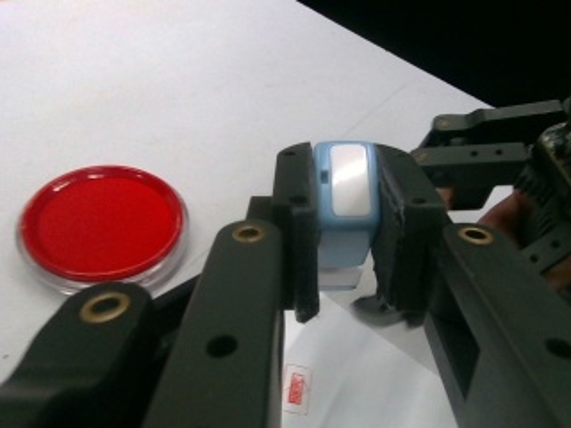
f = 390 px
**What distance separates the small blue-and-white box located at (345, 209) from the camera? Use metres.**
~0.098 m.

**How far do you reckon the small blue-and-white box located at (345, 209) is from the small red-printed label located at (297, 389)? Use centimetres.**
~12.0 cm.

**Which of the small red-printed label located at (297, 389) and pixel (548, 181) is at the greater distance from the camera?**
The small red-printed label located at (297, 389).

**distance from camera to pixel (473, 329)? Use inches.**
~2.5 in.

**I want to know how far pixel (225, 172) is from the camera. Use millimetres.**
~267 mm.

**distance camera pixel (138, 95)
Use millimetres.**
~298 mm.

